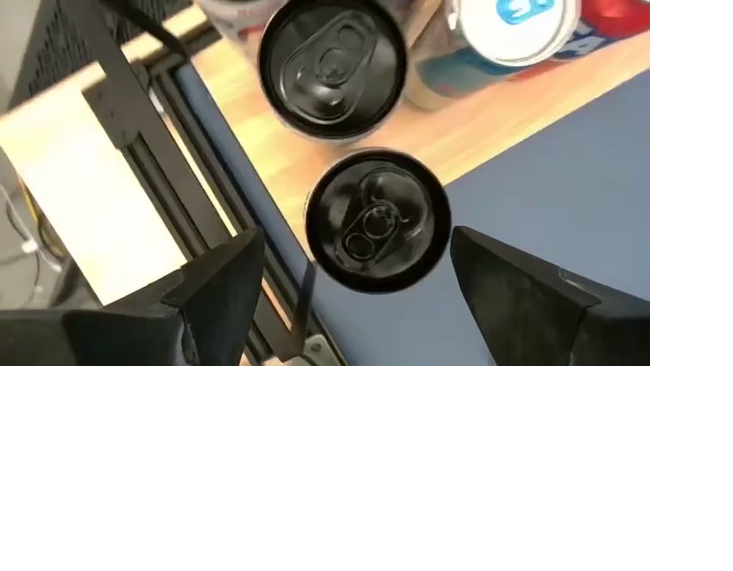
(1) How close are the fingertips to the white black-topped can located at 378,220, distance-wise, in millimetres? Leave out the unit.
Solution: 19
